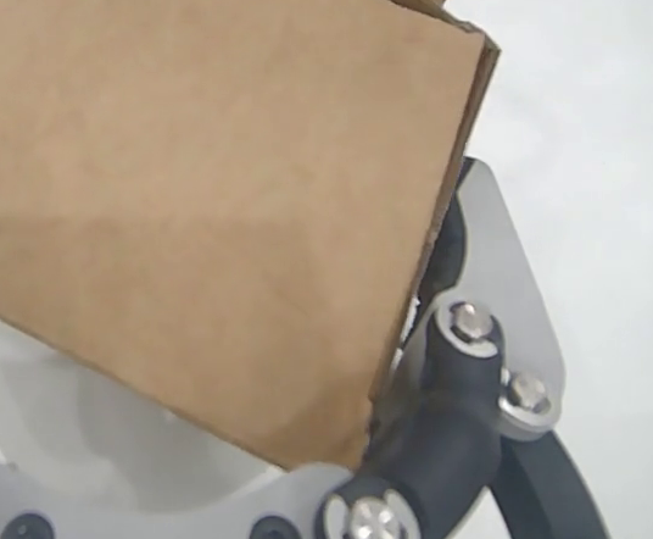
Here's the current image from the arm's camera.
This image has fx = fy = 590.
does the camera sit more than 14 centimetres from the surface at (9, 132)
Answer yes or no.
no
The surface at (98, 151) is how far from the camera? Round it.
8 centimetres
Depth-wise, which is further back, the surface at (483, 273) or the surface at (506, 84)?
the surface at (506, 84)
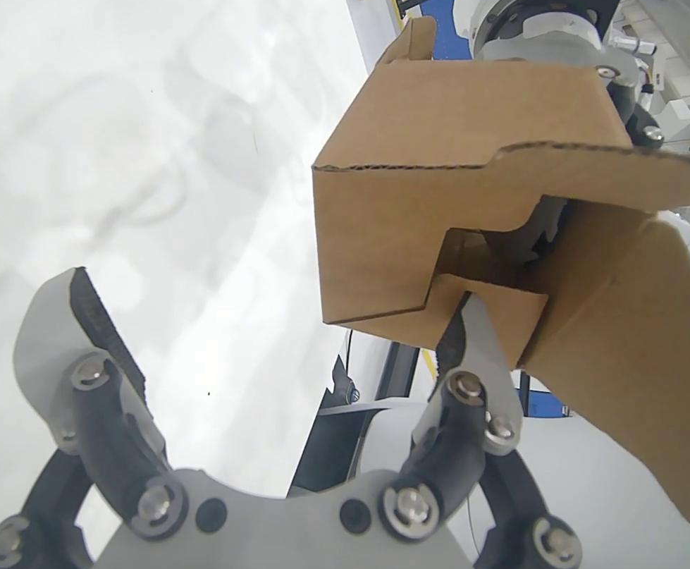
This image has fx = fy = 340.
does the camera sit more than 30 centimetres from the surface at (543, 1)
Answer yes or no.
no
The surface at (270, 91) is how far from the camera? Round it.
34 centimetres
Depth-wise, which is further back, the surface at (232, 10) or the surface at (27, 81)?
the surface at (232, 10)
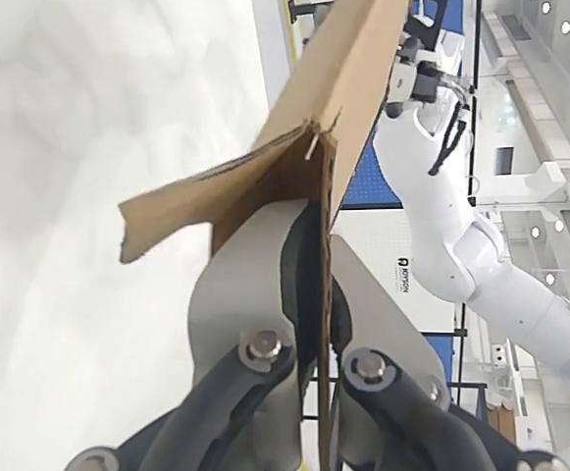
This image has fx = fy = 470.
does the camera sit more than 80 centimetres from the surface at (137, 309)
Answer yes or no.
no
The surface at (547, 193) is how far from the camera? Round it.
545 centimetres
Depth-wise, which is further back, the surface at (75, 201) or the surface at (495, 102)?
the surface at (495, 102)
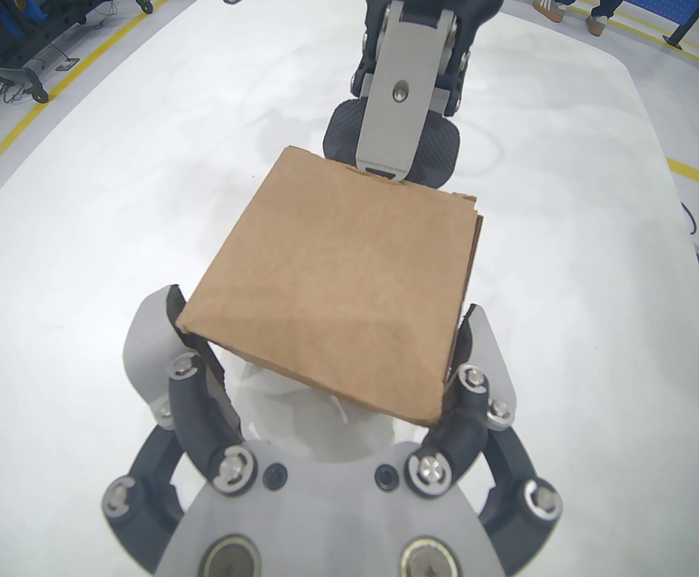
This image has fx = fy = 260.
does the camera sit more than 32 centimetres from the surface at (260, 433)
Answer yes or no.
no
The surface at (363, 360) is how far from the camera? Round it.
8 centimetres
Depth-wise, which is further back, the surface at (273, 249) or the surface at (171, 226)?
the surface at (171, 226)
